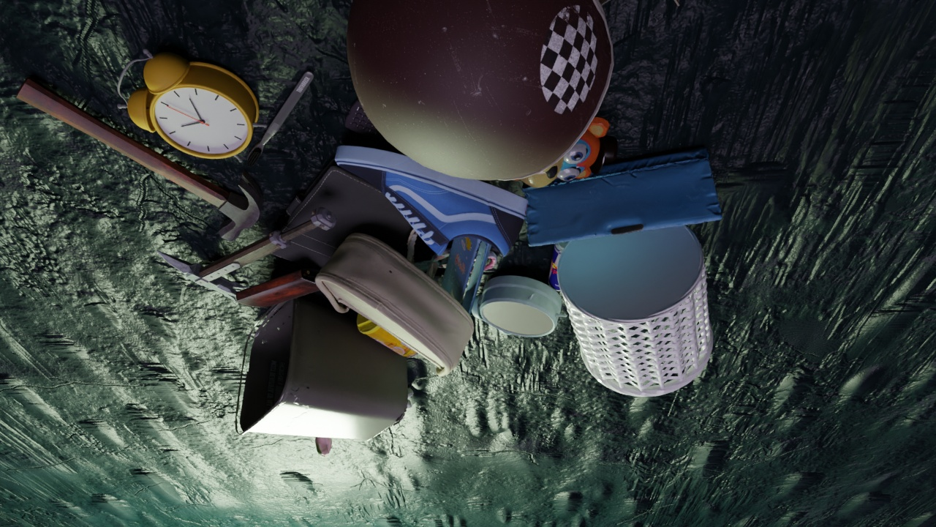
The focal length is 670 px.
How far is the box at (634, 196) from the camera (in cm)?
83.7
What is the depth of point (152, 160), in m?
0.82
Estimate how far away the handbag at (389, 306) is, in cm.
94.9
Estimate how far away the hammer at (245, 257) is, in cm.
91.6
